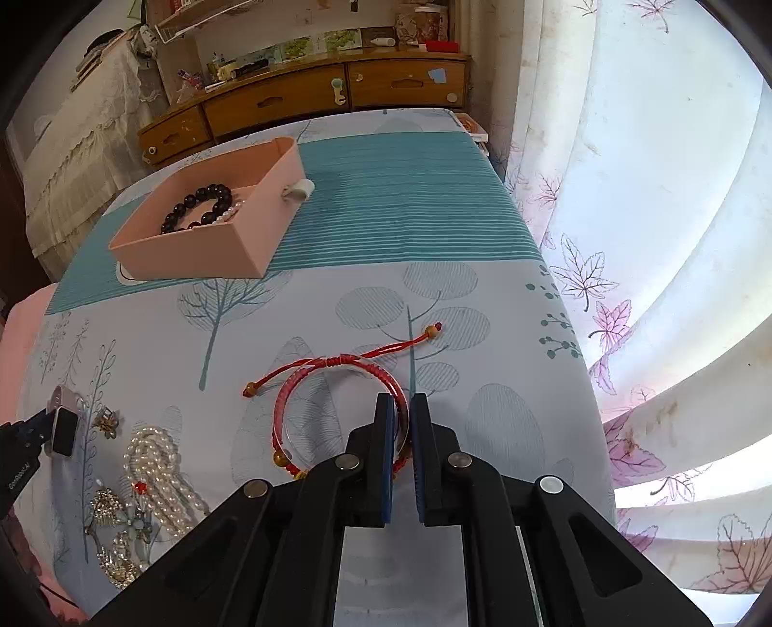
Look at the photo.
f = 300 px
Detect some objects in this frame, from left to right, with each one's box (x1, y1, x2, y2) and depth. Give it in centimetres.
pink plastic box: [109, 137, 305, 280]; 23.9 cm
black bead bracelet: [161, 184, 233, 234]; 22.2 cm
wooden drawer cabinet: [204, 64, 349, 137]; 62.0 cm

